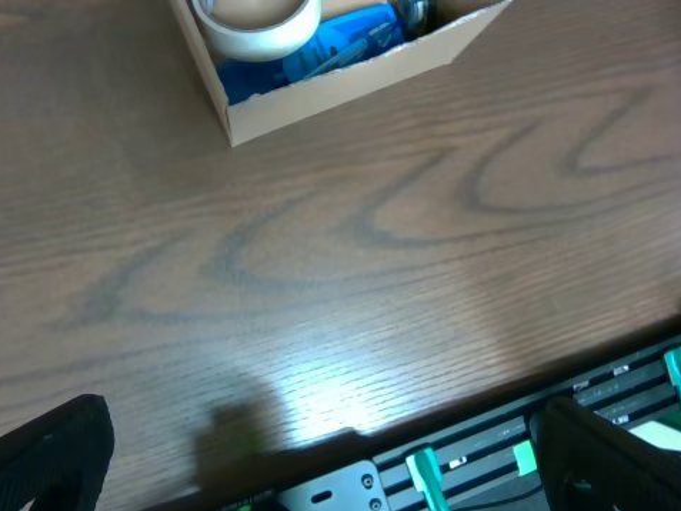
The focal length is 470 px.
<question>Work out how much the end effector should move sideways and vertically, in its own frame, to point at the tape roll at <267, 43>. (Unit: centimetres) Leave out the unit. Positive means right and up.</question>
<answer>(-3.6, 6.6)</answer>
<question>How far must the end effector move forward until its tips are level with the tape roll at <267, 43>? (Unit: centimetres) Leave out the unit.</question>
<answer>27.6</answer>
